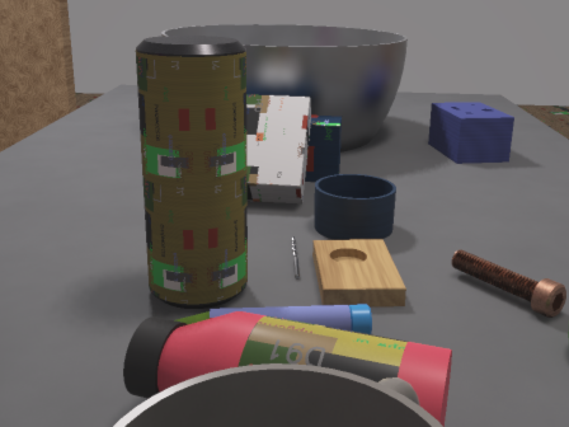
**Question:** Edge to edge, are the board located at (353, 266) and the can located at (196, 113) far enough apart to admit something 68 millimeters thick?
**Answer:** no

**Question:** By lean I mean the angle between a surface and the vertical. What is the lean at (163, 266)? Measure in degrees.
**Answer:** 0 degrees

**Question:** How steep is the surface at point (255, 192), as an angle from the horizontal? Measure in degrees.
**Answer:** 49 degrees

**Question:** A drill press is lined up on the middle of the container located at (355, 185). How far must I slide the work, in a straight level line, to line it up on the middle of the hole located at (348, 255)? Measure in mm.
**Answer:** 72 millimeters

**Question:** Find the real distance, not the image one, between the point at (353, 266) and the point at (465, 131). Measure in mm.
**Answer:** 281 millimeters

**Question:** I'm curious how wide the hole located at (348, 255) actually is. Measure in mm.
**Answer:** 22 millimeters

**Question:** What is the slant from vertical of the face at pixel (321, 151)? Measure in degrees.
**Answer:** 0 degrees

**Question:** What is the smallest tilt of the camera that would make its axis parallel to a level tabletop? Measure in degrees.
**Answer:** 21 degrees

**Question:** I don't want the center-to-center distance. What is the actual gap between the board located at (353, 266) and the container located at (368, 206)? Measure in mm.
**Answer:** 20 millimeters

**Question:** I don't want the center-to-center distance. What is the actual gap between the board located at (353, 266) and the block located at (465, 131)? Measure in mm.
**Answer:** 232 millimeters

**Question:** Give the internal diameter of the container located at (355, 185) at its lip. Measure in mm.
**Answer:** 51 millimeters

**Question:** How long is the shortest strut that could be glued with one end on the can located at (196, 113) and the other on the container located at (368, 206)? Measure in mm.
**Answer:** 79 millimeters

